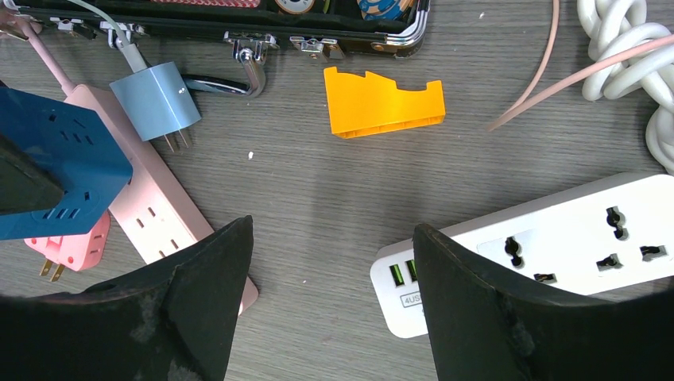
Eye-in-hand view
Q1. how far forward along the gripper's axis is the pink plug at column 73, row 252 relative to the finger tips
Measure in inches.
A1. Still 2 inches.

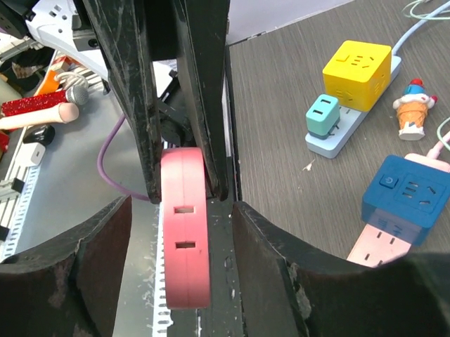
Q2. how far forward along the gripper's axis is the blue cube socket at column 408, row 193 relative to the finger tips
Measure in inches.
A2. Still 3 inches.

